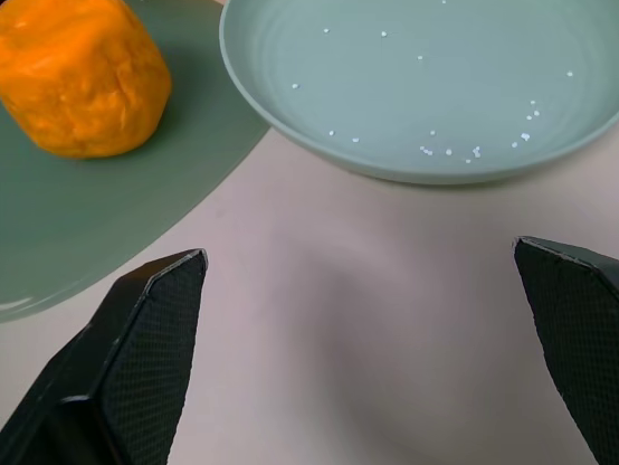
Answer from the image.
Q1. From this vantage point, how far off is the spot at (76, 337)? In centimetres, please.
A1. Around 6.6 cm.

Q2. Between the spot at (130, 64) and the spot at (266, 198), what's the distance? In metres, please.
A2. Around 0.073 m.

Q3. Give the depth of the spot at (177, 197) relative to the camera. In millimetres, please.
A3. Around 188 mm.

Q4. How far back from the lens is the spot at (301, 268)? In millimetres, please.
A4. Around 168 mm.

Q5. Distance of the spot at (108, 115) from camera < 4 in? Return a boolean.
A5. False

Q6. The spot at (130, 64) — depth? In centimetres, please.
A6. Around 16.7 cm.

